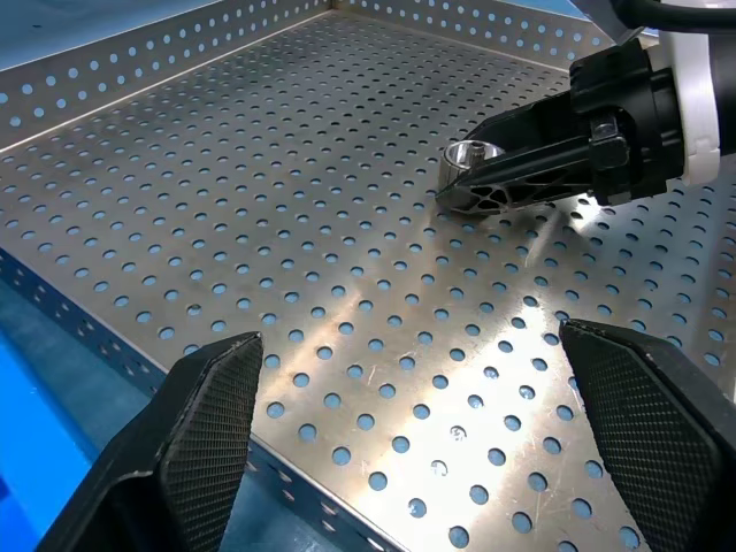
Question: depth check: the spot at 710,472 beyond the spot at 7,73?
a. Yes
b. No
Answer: b.

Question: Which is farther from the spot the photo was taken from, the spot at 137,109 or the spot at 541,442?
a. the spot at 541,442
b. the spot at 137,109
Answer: b.

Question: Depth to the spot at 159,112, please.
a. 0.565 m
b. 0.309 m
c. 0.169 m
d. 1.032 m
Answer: b.

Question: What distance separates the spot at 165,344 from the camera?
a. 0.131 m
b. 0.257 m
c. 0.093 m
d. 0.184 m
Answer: d.

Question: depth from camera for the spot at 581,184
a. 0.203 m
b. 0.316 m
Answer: a.

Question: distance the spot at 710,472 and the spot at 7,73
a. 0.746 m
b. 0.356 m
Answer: b.

